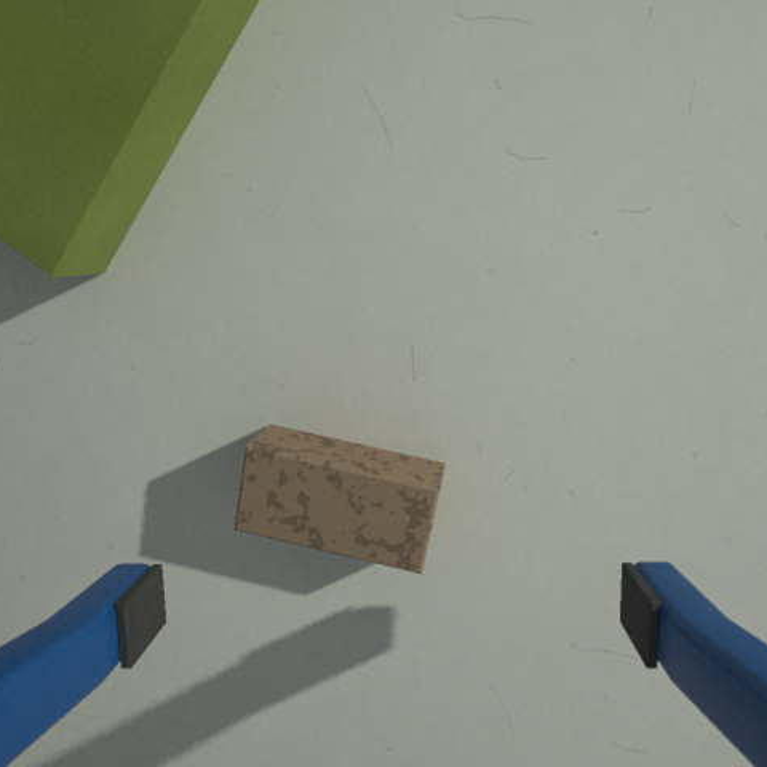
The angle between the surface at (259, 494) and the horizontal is 0°.
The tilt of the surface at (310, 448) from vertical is 0°.
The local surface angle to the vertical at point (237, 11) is 0°.
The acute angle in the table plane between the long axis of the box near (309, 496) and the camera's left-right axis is 10°.
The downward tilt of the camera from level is 75°.
